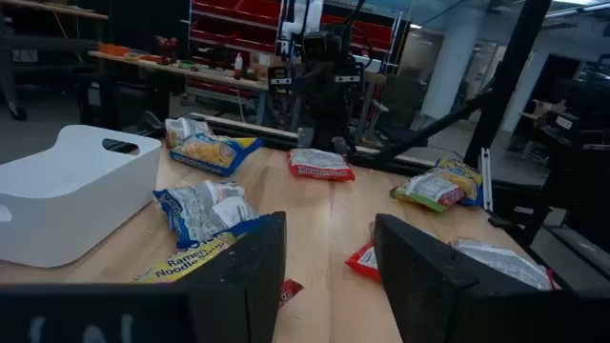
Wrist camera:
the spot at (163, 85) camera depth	3.02 meters
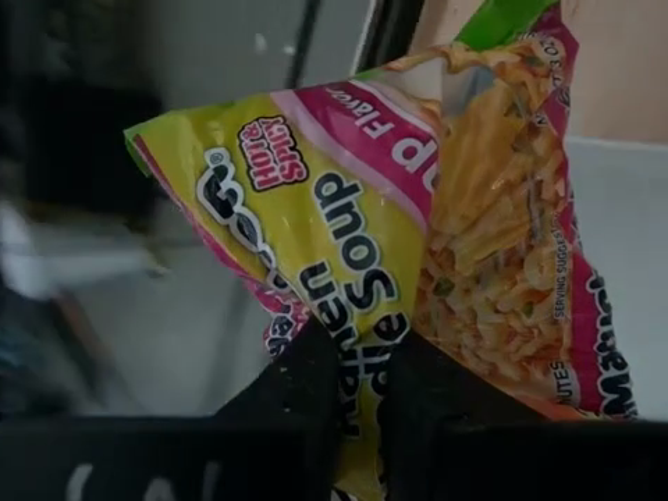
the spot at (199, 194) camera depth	0.10 meters
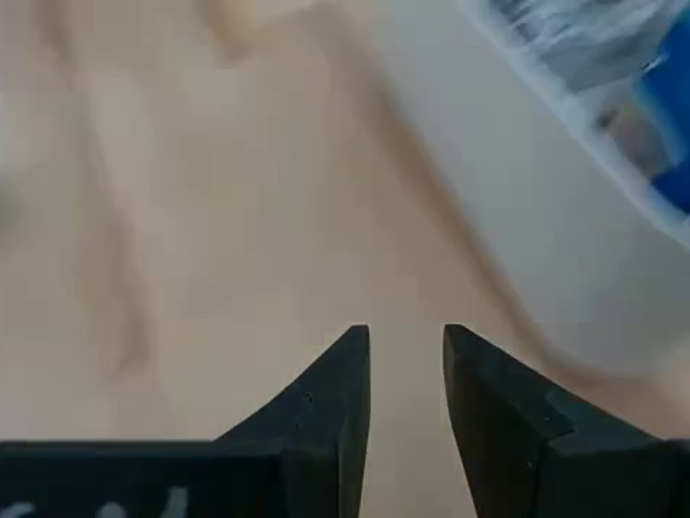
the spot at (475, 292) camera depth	0.17 meters
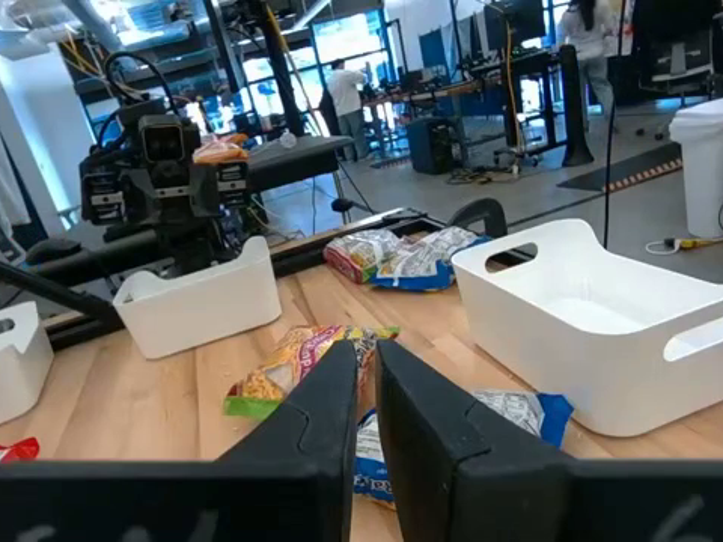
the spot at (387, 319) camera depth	0.55 meters
